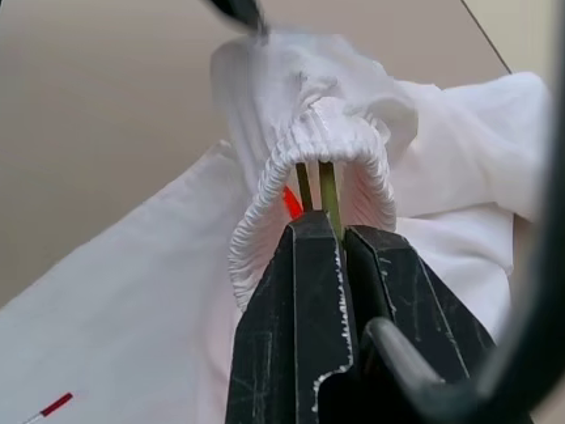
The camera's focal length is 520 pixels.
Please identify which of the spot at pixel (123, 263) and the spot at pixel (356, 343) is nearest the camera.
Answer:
The spot at pixel (356, 343).
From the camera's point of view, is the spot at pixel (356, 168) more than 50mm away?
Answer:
Yes.
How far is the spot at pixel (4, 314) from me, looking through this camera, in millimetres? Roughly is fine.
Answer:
250mm.
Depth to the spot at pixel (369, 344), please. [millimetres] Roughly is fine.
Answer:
66mm.
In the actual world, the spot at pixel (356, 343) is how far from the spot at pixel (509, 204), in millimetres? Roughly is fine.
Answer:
229mm.
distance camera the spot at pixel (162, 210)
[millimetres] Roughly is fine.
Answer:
281mm.
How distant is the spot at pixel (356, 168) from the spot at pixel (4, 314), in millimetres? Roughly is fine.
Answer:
208mm.
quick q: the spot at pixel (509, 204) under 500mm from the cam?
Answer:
Yes.
